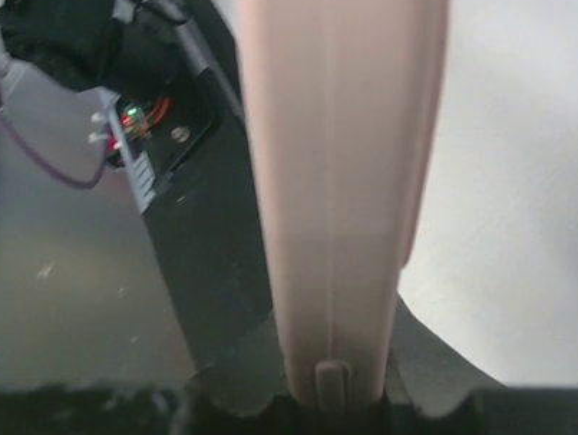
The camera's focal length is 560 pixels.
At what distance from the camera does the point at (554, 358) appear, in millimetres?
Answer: 266mm.
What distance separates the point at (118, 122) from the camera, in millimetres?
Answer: 581mm.
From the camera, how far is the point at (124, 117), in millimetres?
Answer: 571mm.
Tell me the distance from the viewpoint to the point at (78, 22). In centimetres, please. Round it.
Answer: 43cm.
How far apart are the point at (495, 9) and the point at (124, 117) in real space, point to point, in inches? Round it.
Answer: 15in.
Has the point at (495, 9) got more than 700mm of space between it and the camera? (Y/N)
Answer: N.
